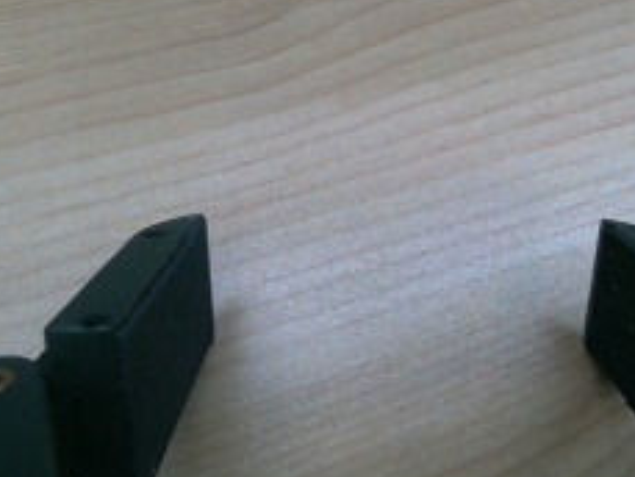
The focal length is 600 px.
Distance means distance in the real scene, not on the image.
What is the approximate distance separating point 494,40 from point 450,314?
70 mm

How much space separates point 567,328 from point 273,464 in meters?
0.057

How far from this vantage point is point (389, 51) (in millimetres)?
138

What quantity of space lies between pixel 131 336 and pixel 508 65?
10.7 centimetres

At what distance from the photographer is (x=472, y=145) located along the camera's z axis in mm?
125

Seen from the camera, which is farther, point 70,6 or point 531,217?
point 70,6

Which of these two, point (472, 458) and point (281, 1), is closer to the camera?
point (472, 458)

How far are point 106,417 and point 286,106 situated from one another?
0.083 m

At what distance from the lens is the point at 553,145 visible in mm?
125

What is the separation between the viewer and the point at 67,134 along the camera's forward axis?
130 millimetres

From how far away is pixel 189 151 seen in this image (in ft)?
0.417

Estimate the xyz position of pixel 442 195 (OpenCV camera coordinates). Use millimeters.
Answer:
(25, -9, 120)

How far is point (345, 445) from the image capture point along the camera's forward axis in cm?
9.9

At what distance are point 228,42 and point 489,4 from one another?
6.4 centimetres

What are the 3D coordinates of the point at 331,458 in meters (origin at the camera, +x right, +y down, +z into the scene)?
(0.002, 0.036, 0.099)

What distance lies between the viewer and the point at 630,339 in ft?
0.265

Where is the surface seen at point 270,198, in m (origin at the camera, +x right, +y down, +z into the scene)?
(-0.009, -0.008, 0.121)

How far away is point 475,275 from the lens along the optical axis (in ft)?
0.368

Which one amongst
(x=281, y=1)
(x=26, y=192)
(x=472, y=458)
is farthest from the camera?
(x=281, y=1)

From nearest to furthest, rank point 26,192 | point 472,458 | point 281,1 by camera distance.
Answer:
point 472,458 → point 26,192 → point 281,1

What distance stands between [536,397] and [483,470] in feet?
0.051

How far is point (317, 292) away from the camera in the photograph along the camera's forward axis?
0.367 feet

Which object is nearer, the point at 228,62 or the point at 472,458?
the point at 472,458
